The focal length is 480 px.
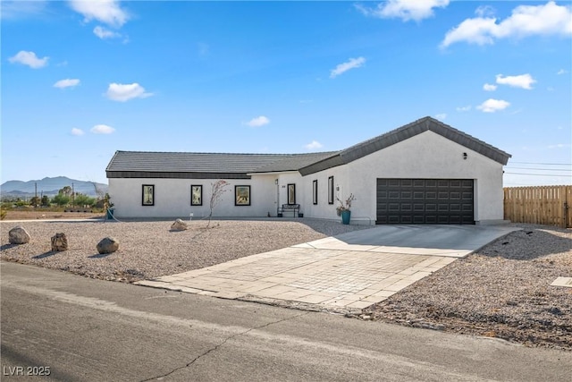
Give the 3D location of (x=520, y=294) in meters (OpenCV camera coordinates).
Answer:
(3.82, 1.69, 7.82)

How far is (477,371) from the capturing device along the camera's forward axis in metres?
4.75

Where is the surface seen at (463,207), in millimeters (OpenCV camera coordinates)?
(7824, 710, 21156)

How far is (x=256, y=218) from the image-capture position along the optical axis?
28094 mm

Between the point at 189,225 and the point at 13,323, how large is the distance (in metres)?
14.4

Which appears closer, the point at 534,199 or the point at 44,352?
the point at 44,352

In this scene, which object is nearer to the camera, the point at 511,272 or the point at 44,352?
the point at 44,352

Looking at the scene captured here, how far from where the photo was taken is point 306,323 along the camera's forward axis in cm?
669

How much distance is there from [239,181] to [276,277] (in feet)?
71.5

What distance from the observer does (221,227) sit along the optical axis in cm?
1952

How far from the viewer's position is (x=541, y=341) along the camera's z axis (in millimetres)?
5777

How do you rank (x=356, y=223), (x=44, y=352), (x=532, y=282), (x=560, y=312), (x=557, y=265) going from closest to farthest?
(x=44, y=352), (x=560, y=312), (x=532, y=282), (x=557, y=265), (x=356, y=223)

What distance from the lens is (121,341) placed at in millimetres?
5699

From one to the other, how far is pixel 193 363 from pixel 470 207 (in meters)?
18.7

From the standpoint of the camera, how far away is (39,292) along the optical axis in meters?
8.90

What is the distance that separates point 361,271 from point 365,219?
32.4 feet

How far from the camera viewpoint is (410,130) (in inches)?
814

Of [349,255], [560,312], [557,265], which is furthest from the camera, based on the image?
[349,255]

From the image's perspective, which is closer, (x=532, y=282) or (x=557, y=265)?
(x=532, y=282)

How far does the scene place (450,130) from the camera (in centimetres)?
2083

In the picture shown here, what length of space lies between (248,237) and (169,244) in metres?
2.68

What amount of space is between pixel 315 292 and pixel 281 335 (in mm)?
2846

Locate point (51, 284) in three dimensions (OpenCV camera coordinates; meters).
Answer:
(-4.89, 1.94, 10.00)
